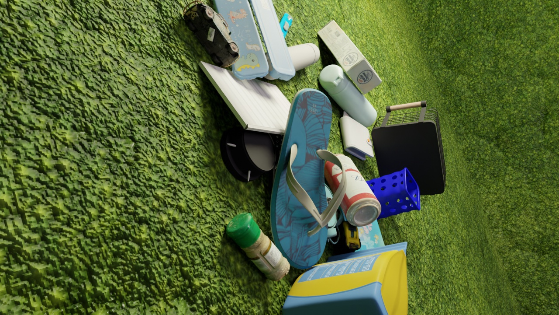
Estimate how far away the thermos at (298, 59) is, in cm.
85.1
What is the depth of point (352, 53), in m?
1.024
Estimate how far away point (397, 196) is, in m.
0.947
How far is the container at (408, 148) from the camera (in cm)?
110.1
